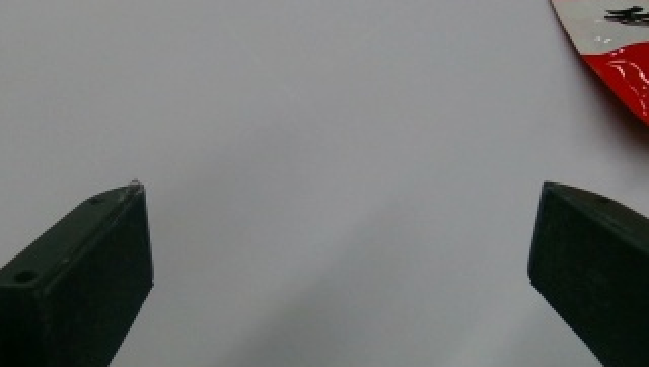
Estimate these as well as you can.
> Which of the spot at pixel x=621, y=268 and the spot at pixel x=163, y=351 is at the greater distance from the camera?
The spot at pixel x=163, y=351.
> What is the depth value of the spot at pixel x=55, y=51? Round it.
0.24 metres.
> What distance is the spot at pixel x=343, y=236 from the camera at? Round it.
0.17 metres.
